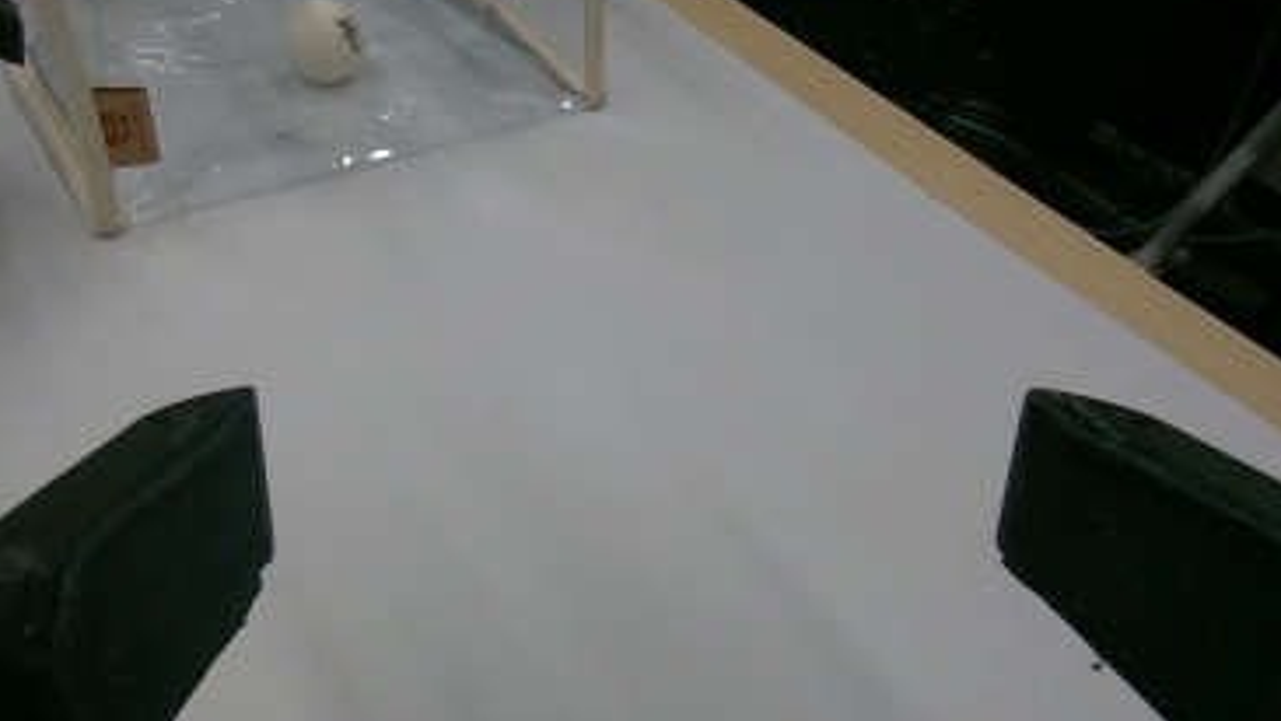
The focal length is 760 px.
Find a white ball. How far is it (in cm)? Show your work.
Position in the image: (320, 33)
Edges: (285, 40), (362, 40)
Apparent size = 362 - 285 = 77 px
Actual size ≈ 3.8 cm
Depth = focal length · actual size / apparent size = 760 · 3.8 / 77 = 37.5 cm
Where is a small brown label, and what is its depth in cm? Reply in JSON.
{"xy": [124, 113], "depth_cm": 27.4}
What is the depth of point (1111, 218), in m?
1.49
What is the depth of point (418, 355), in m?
0.28
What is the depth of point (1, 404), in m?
0.24
